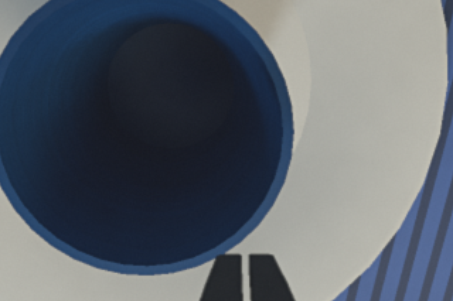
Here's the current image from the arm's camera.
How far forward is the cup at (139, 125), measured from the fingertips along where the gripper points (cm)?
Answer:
11.1
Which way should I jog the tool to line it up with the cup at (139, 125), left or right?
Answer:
left
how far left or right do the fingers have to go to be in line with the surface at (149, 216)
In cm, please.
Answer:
left: 3.0
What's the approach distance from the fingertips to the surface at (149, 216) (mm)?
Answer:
53
